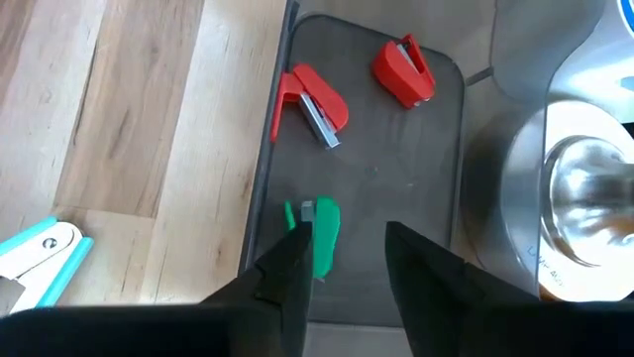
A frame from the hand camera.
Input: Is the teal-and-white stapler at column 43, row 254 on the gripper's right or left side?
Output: Left
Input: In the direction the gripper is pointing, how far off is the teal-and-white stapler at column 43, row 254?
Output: ~0.016 m
